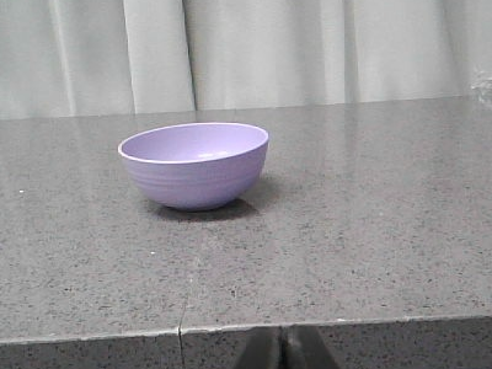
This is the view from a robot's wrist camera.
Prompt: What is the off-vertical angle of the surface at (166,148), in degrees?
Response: 17 deg

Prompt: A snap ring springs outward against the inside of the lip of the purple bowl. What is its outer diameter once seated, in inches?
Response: 5 in

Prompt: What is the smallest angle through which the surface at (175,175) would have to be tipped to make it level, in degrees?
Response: 71 deg

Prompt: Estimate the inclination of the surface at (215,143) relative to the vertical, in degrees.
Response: 18 deg

